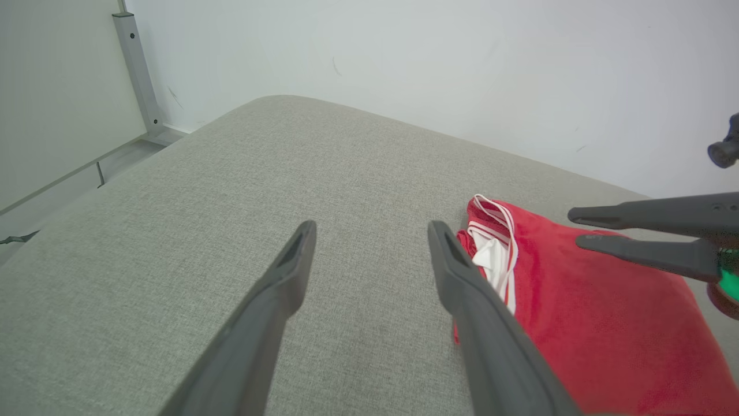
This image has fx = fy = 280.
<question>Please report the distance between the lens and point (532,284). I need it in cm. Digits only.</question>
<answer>20.7</answer>
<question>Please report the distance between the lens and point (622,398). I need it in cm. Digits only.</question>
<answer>16.4</answer>
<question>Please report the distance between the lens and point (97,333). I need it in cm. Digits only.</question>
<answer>17.0</answer>
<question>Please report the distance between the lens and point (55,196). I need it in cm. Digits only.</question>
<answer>59.6</answer>
